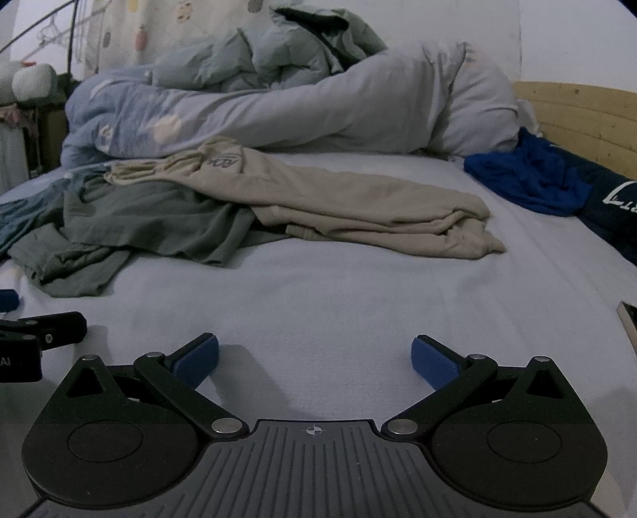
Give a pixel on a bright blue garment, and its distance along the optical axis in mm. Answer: (530, 179), 477 millimetres
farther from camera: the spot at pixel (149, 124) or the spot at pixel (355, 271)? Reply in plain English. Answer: The spot at pixel (149, 124) is further.
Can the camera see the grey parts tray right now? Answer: no
